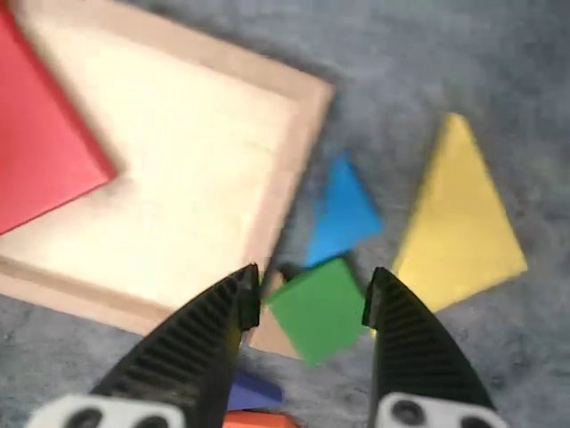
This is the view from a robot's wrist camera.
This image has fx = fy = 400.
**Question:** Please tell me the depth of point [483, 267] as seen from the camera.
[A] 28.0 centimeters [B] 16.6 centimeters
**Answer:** [B]

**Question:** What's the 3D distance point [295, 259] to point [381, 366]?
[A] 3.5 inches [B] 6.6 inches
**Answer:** [A]

